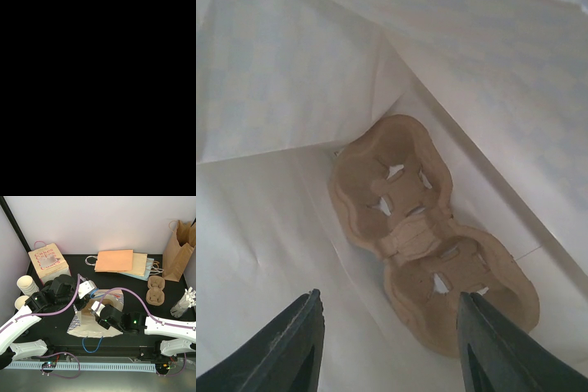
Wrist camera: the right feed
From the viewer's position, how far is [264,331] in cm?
6.9

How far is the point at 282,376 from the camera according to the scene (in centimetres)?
6.7

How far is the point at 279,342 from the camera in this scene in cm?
6.6

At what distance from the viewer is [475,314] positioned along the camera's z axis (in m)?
0.082

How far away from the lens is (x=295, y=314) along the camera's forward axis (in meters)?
0.078

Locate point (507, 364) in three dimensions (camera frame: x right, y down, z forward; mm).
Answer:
(23, 33, 64)

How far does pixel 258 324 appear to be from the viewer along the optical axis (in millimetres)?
245

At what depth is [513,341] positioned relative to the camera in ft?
0.215

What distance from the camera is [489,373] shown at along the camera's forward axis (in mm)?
75

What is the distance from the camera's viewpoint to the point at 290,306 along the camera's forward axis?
8.2 cm

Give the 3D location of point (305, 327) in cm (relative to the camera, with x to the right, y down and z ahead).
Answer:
(-2.2, 3.3, 8.0)
